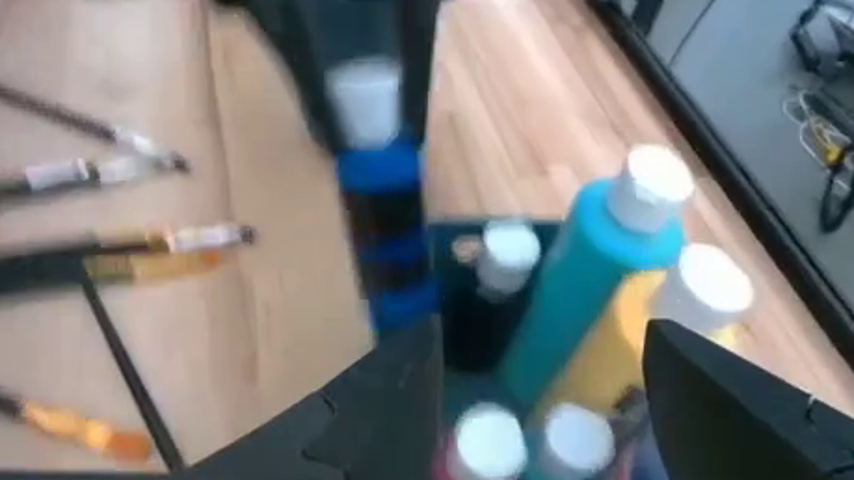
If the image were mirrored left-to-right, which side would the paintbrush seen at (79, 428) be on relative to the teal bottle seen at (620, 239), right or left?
Right
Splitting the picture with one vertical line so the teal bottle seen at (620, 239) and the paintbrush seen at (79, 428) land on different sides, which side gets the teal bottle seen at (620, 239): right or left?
Right
